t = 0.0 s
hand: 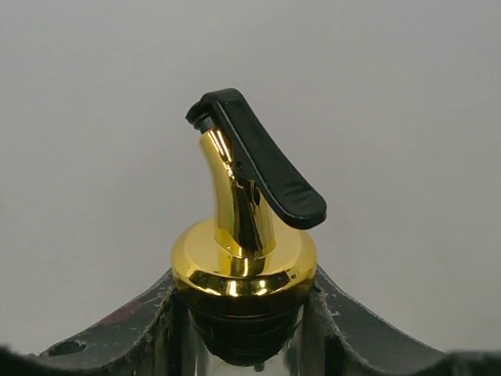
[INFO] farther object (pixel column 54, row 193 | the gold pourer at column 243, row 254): pixel column 54, row 193
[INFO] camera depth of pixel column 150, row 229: 33.9 cm
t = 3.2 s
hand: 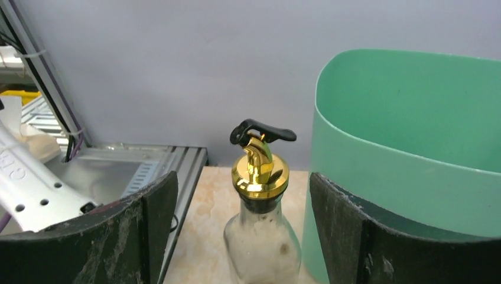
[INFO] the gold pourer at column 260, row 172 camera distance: 14.8 cm
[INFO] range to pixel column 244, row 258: 18.1 cm
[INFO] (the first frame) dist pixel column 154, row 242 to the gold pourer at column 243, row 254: 25.7 cm
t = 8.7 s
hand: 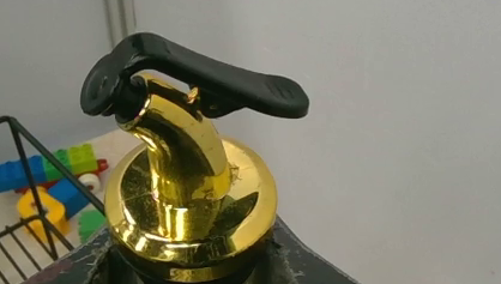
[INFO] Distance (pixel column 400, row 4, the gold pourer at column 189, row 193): 27.2 cm
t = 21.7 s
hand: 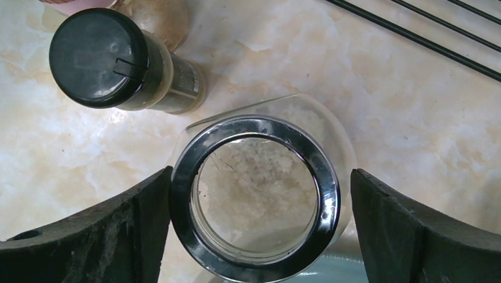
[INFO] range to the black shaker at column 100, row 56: 12.5 cm
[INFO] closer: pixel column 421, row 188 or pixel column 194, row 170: pixel column 194, row 170
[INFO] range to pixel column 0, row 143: 25.0 cm
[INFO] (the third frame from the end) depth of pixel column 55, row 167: 54.0 cm
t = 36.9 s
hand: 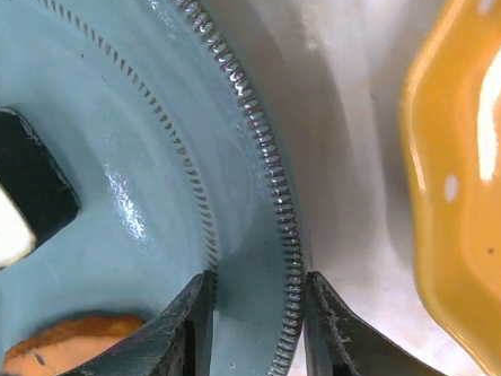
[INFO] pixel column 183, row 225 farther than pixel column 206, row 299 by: 2.7 cm
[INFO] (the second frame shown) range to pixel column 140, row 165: 54.1 cm
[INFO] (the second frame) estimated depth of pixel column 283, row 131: 14.3 cm
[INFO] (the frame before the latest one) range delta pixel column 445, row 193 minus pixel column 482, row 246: 15.2 cm
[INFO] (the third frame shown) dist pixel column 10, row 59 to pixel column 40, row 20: 6.6 cm
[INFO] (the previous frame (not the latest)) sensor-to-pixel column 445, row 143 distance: 21.0 cm
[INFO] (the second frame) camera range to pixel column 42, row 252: 5.1 cm
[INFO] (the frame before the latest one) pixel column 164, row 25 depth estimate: 21.7 cm
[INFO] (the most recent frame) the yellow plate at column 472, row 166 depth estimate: 11.7 cm
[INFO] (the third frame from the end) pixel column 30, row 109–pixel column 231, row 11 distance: 37.4 cm
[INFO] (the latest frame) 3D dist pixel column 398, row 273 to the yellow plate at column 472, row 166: 4.2 cm
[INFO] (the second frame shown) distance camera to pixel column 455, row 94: 30.7 cm
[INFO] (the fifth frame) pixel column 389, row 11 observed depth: 12.0 cm
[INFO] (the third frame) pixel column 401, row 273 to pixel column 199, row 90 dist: 37.5 cm
